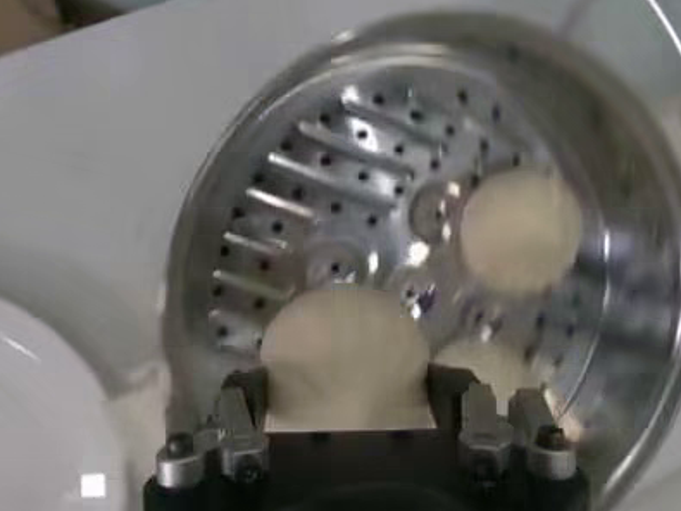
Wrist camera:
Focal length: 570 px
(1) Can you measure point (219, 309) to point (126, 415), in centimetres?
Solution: 8.0 centimetres
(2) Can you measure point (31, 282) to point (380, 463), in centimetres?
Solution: 39.1 centimetres
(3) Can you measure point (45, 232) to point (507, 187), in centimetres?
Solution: 35.0 centimetres
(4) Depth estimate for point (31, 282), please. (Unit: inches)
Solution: 17.6 inches
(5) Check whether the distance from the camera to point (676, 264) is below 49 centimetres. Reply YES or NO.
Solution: YES
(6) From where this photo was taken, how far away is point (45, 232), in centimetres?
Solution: 44.5 centimetres
